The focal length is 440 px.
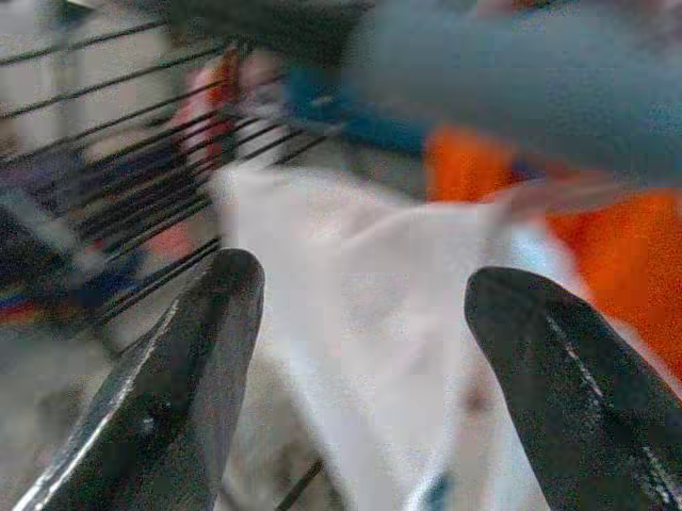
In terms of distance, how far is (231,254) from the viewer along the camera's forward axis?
0.317 ft

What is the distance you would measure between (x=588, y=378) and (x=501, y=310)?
0.090 feet

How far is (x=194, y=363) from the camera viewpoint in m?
0.06

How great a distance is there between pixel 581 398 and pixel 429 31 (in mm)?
81

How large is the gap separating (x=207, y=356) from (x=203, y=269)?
2.6 centimetres

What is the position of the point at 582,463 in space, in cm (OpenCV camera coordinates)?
(3.4, 3.0, 6.3)

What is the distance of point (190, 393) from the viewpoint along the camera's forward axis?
60 millimetres

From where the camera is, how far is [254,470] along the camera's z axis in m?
0.89

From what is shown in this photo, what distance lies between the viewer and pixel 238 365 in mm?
83

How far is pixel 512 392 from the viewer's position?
0.08 metres

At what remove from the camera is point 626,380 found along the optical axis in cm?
6.1

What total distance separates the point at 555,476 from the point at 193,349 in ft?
0.20

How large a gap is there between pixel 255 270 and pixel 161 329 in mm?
29

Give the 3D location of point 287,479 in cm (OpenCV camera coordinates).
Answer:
(-11.9, 44.8, 87.0)

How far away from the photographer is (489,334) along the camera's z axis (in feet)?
0.31

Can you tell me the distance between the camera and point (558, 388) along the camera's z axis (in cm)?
6.8

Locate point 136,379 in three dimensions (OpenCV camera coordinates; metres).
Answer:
(-0.029, 0.017, 0.060)

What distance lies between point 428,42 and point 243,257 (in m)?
0.06
